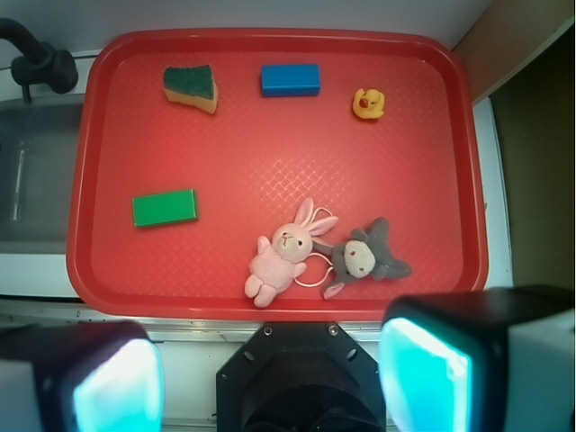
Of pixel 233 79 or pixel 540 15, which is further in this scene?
pixel 233 79

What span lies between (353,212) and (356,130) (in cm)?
8.3

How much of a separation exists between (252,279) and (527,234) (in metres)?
0.264

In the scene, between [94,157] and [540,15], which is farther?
[94,157]

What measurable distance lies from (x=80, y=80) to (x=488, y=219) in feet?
1.478

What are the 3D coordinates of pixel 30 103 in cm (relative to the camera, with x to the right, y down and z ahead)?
(-26.9, -12.9, 30.3)

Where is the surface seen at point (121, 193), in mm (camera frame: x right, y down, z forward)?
(-149, -26, 285)

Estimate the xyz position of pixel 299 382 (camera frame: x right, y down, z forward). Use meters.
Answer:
(0.018, 0.111, 0.199)

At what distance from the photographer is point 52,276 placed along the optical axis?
0.284 metres

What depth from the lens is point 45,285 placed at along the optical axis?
28.3 centimetres

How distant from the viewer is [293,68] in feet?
0.956

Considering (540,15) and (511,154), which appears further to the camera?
(511,154)

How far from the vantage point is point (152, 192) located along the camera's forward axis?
28.5cm

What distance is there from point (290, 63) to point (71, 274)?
0.967 feet

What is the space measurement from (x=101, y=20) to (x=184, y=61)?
0.094 metres

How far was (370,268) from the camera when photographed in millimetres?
242

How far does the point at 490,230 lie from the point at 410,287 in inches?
4.04

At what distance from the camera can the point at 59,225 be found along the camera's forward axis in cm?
29.0

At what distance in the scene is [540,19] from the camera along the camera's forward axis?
0.200 metres

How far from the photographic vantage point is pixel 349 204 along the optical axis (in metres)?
0.283

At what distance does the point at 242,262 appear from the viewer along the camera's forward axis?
27.9 centimetres
